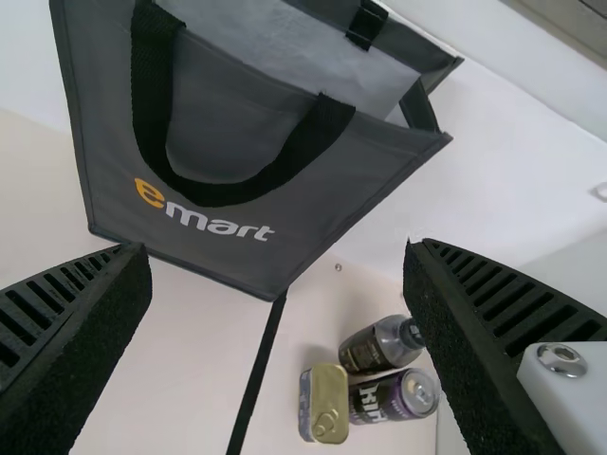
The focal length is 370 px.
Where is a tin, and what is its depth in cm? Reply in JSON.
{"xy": [327, 394], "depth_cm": 50.6}
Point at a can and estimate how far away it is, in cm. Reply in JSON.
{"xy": [384, 400], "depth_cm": 46.1}
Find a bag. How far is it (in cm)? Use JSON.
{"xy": [105, 123], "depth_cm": 31.9}
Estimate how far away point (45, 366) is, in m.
0.066
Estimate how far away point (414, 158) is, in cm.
28.7
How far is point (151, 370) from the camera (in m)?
0.475
